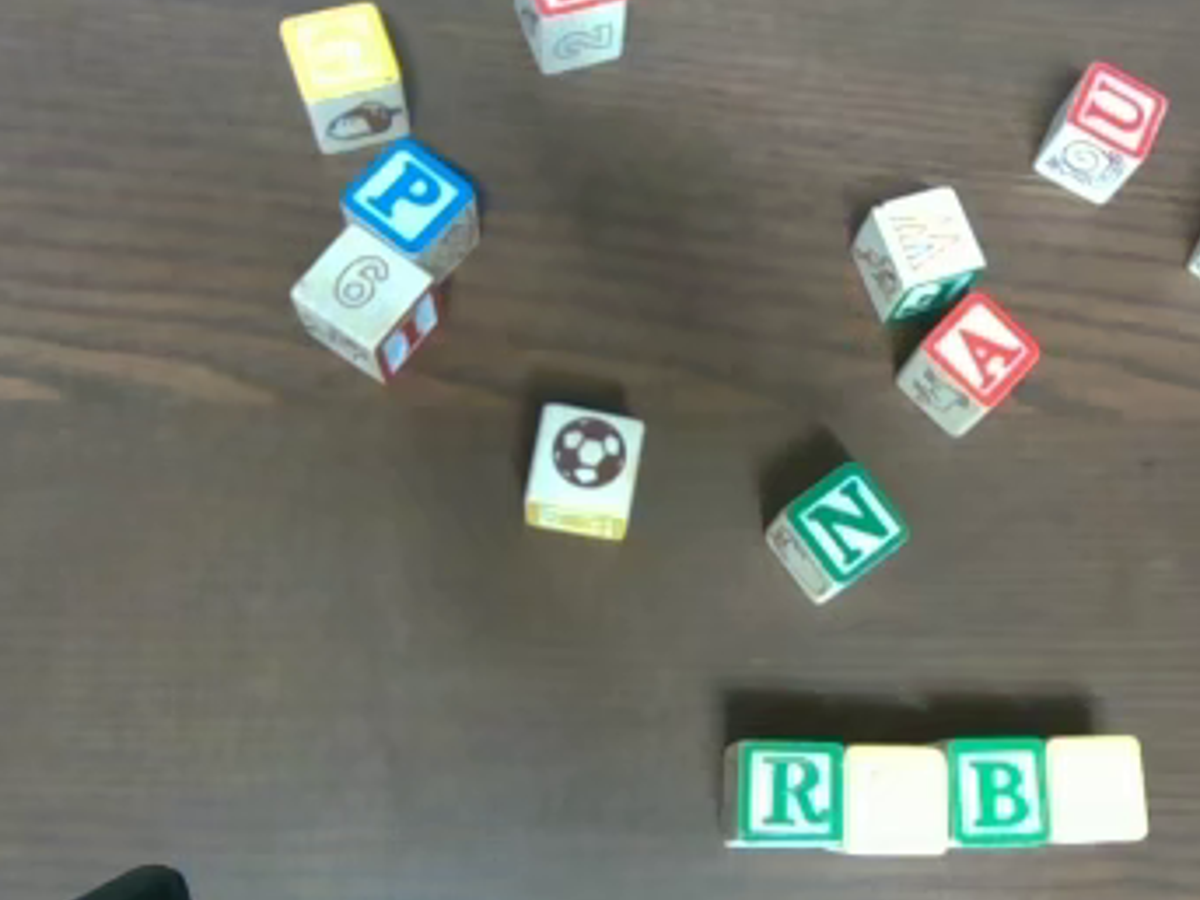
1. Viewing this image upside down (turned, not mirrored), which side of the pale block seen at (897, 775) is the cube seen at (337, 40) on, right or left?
right
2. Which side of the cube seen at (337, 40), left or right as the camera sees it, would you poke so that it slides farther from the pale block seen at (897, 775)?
right
